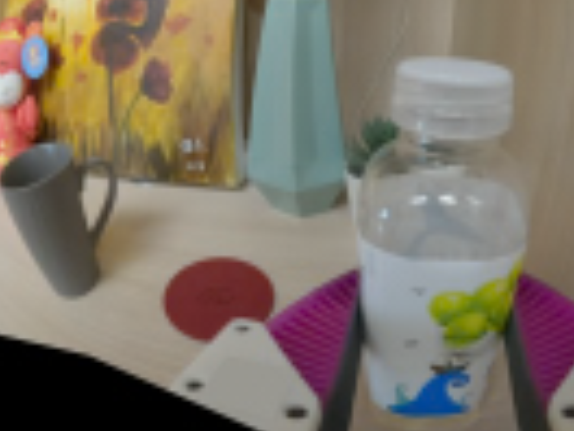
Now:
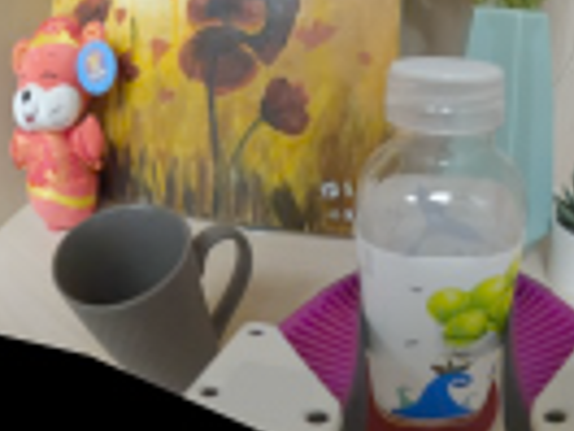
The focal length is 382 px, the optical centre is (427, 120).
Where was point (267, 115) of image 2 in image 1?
[144, 88]
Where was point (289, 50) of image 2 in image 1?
[160, 37]
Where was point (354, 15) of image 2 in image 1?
[203, 7]
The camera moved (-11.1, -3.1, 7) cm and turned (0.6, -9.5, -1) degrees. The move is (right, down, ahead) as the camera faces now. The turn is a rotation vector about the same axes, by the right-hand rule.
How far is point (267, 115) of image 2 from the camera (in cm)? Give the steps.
Match in image 1: (144, 88)
Lens distortion: too large to triangulate
Depth ≈ 30.3 cm
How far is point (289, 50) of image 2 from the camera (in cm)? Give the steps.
Match in image 1: (160, 37)
Lens distortion: too large to triangulate
Depth ≈ 29.7 cm
